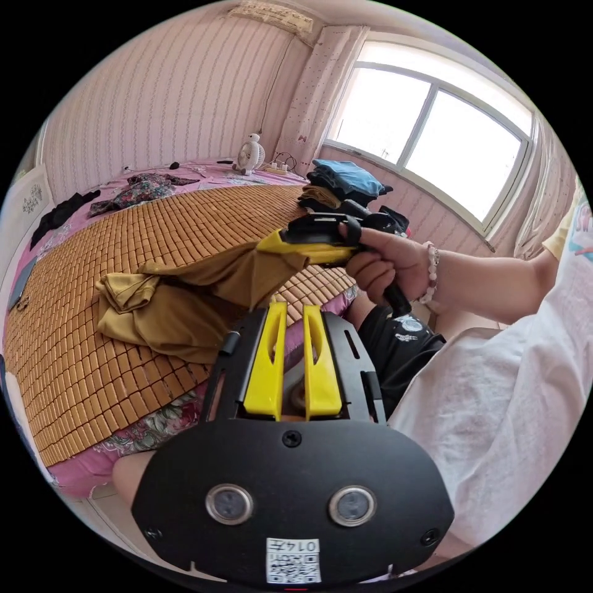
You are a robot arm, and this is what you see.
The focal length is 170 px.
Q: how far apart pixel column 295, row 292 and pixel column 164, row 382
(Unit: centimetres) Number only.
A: 31.6
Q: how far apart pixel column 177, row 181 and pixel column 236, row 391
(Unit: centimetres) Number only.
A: 116.9
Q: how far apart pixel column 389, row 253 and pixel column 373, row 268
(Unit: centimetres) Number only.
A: 2.6
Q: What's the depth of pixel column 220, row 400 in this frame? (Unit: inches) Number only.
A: 2.4
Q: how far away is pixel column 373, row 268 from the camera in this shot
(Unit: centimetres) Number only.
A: 18.7
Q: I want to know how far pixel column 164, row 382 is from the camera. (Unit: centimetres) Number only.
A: 20.4
